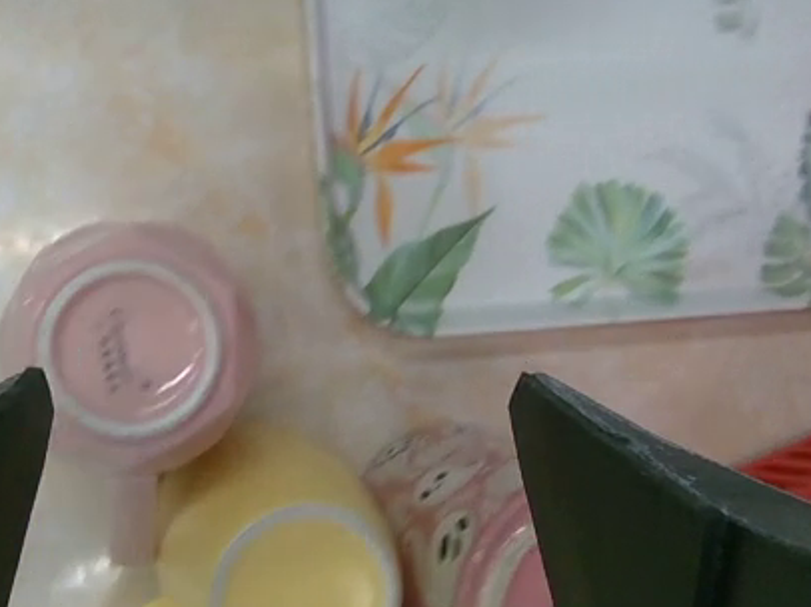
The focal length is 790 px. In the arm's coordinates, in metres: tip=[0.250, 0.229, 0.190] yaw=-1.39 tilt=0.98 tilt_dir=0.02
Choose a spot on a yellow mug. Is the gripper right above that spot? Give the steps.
Yellow mug: at (276, 568)
Spot straight below the gripper: (225, 384)
Gap right in the image ≈ 0.016 m
Gap up in the image ≈ -0.052 m
Image right, in the arm's axes = (cos(yaw), sin(yaw)) = (cos(-1.39), sin(-1.39)) = (0.180, -0.984)
Image up, in the arm's axes = (-sin(yaw), cos(yaw)) = (0.984, 0.180)
Move = gap right × image right + gap up × image up = 0.016 × (0.180, -0.984) + (-0.052) × (0.984, 0.180) = (-0.048, -0.025) m
Target = tip + move = (0.250, 0.229) + (-0.048, -0.025) = (0.202, 0.204) m
Length of the move = √((-0.048)² + (-0.025)²) = 0.054 m
Lined up (within 0.02 m)? 0.054 ≥ 0.02, so no
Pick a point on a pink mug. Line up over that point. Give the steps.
Pink mug: at (130, 314)
Spot straight below the gripper: (225, 384)
Gap right in the image ≈ -0.026 m
Gap up in the image ≈ 0.018 m
Image right, in the arm's axes = (cos(yaw), sin(yaw)) = (cos(-1.39), sin(-1.39)) = (0.180, -0.984)
Image up, in the arm's axes = (-sin(yaw), cos(yaw)) = (0.984, 0.180)
Move = gap right × image right + gap up × image up = -0.026 × (0.180, -0.984) + 0.018 × (0.984, 0.180) = (0.013, 0.029) m
Target = tip + move = (0.250, 0.229) + (0.013, 0.029) = (0.263, 0.258) m
Length of the move = √(0.013² + 0.029²) = 0.032 m
Already lined up (within 0.02 m)? 0.032 ≥ 0.02, so no
